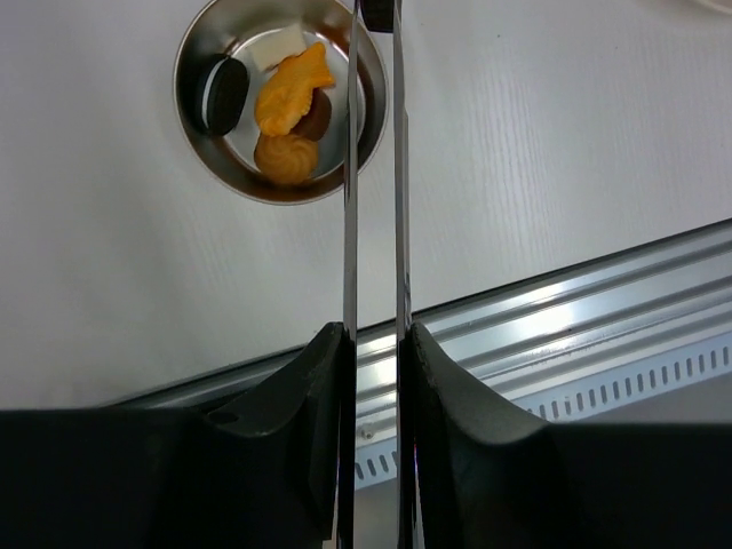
### How far does the food at (286, 42) extend at its longest, in cm? Round it.
Probably 4 centimeters.

### How wide is the food at (286, 42) from the gripper's point of view, in cm? Round it.
My estimate is 2 centimeters.

### Hey, how wide's the golden-orange biscuit at (286, 96), in cm? Round it.
It's about 3 centimeters across.

### Tell me the actual length of the golden-orange biscuit at (286, 96). [cm] Round it.
About 6 centimeters, I think.

### Need depth of the golden-orange biscuit at (286, 96) from the camera. [cm] Round it.
Its depth is about 27 centimeters.

### What depth does the camera see the food at (286, 42) at, in cm? Round it.
It's about 27 centimeters away.

